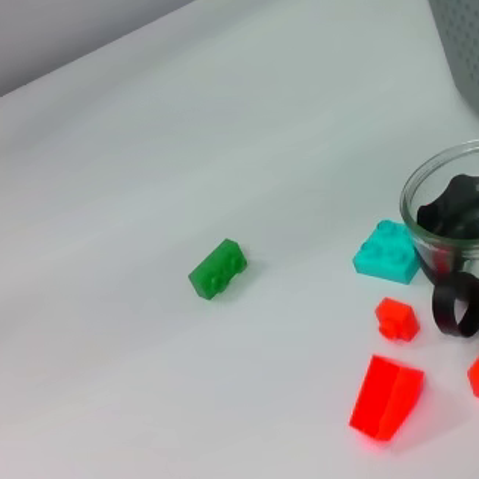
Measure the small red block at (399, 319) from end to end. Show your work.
Real span ≈ 1.7 cm
Edge pixels: (378, 319), (416, 319)
Span in pixels = 416 - 378 = 38 px
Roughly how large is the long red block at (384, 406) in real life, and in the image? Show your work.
Real span ≈ 3.2 cm
Edge pixels: (373, 438), (399, 365)
Span in pixels = √((399 - 373)² + (438 - 365)²) = 77 px
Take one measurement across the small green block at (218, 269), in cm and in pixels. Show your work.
Real span ≈ 3.3 cm
Edge pixels: (196, 292), (240, 248)
Span in pixels = √((240 - 196)² + (292 - 248)²) = 62 px
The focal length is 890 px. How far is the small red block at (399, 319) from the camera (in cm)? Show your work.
Distance from the camera = focal length · real span / span in pixels = 890 · 1.7 / 38 = 39.8 cm
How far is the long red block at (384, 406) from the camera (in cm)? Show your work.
Distance from the camera = focal length · real span / span in pixels = 890 · 3.2 / 77 = 37.0 cm
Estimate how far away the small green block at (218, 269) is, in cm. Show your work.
Distance from the camera = focal length · real span / span in pixels = 890 · 3.3 / 62 = 47.4 cm
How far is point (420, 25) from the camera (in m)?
0.629
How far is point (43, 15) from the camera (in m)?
0.787
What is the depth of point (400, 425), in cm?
37.4
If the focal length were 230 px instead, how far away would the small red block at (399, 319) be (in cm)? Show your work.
Distance from the camera = focal length · real span / span in pixels = 230 · 1.7 / 38 = 10.3 cm
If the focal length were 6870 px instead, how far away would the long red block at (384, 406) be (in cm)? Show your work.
Distance from the camera = focal length · real span / span in pixels = 6870 · 3.2 / 77 = 285.5 cm
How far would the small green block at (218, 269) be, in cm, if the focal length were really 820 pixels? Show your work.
Distance from the camera = focal length · real span / span in pixels = 820 · 3.3 / 62 = 43.6 cm
